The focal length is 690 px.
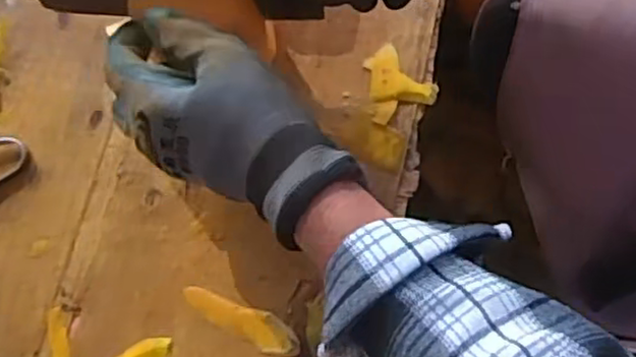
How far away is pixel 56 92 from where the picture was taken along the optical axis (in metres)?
0.529

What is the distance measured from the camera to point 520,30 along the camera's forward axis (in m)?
0.359

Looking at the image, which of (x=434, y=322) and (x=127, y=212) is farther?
(x=127, y=212)

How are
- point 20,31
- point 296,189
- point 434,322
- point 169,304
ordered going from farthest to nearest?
1. point 20,31
2. point 169,304
3. point 296,189
4. point 434,322

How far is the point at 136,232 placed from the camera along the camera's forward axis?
0.486 metres

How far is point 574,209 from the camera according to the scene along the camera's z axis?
428 mm

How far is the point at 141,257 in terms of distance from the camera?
0.481 metres

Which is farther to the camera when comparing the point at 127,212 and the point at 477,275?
the point at 127,212

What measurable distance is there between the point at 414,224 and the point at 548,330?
0.079m

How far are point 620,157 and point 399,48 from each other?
0.174 meters

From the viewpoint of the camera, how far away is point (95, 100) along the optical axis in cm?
52.4

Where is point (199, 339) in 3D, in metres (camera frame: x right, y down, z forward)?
(-0.072, 0.102, 0.461)

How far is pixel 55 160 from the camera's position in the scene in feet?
1.679

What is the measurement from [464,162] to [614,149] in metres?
0.325

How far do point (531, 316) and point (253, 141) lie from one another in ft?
0.511

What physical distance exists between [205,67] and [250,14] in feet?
0.298

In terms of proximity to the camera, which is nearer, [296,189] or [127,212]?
[296,189]

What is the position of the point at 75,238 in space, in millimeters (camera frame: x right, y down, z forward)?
(-158, 39, 494)

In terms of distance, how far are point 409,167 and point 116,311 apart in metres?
0.212

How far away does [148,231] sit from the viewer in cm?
48.5

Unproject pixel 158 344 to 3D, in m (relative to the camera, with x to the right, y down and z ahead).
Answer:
(-0.098, 0.105, 0.463)

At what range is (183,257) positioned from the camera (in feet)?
1.560

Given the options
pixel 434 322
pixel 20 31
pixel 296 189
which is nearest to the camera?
pixel 434 322
